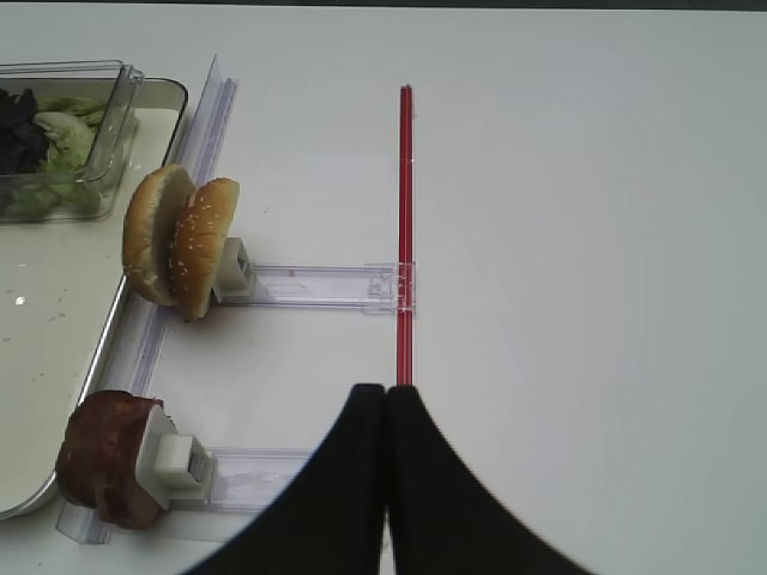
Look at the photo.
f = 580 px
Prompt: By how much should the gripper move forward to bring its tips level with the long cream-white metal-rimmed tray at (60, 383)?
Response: About 21.6 cm, forward only.

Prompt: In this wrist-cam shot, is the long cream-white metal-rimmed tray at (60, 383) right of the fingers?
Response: No.

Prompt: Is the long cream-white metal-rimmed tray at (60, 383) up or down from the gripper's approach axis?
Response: It's down.

